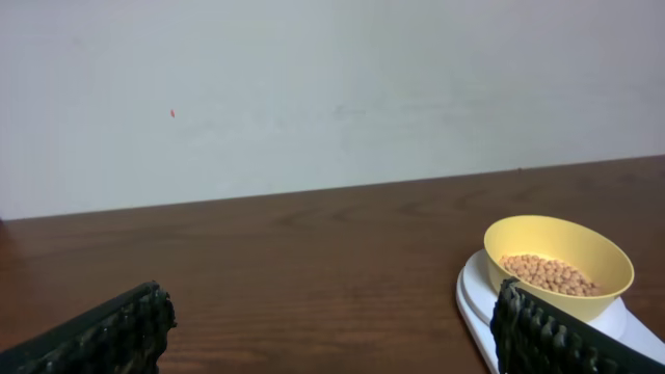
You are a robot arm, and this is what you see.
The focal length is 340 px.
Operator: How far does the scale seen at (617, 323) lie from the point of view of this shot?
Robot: 29.4 cm
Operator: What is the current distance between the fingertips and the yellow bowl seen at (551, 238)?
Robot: 34.8 cm
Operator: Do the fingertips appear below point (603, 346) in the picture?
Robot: no
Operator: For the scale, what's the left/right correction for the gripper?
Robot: 24.9 cm right
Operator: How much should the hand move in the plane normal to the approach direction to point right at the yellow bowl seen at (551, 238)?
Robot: 22.9 cm right; 13.3 cm down
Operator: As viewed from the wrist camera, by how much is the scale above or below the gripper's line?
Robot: 16.5 cm down
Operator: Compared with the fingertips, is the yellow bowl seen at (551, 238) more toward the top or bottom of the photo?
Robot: top
